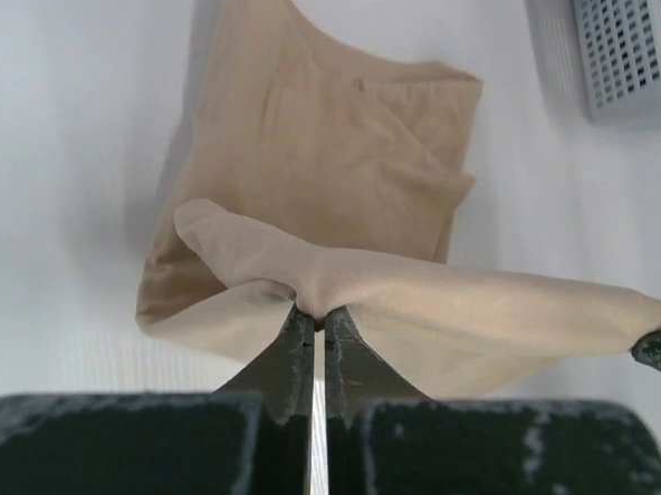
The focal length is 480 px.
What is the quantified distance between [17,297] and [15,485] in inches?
12.17

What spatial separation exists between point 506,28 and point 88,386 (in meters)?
0.481

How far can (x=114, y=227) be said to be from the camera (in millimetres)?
314

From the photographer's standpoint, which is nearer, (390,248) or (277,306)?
(277,306)

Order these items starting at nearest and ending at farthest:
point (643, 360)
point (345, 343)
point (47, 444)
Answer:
point (47, 444) → point (345, 343) → point (643, 360)

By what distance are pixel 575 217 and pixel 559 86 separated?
0.138m

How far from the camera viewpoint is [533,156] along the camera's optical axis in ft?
1.553

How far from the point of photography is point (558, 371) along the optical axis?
1.502 ft

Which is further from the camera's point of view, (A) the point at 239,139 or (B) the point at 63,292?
(A) the point at 239,139

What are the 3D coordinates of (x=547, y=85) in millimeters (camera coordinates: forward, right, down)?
(491, 222, -166)

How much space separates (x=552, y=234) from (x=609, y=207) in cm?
9.2

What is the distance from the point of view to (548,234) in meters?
0.471

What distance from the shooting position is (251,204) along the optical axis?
0.346 metres

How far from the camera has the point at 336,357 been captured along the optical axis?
96 mm

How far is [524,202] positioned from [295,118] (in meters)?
0.240

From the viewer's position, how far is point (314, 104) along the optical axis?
377mm

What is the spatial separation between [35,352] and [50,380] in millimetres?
20

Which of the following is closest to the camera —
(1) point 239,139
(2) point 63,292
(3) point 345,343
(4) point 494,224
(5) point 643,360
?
(3) point 345,343

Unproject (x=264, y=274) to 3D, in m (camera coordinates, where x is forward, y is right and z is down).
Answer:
(0.147, -0.020, 0.008)

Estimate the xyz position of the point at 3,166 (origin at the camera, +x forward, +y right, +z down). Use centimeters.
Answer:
(29.2, -20.1, -5.0)

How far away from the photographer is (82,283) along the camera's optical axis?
303 millimetres

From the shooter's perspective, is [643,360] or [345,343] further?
[643,360]

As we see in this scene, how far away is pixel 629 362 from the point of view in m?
0.499
